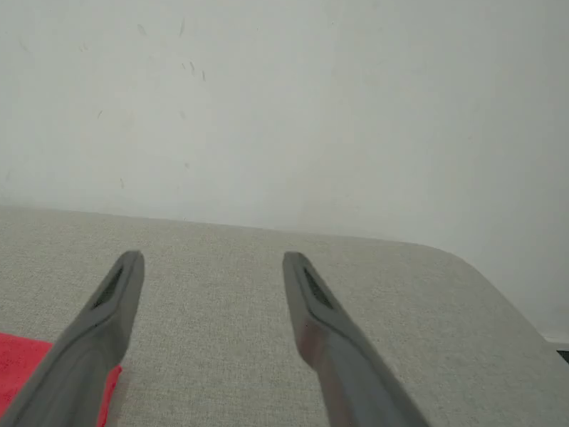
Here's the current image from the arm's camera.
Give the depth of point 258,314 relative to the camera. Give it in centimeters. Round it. 33 centimeters
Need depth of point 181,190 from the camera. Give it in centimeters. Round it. 64 centimeters
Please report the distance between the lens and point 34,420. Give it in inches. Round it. 2 inches
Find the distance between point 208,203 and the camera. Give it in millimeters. 651 millimeters
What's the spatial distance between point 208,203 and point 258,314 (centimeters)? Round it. 36 centimeters
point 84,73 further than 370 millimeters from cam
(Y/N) Y
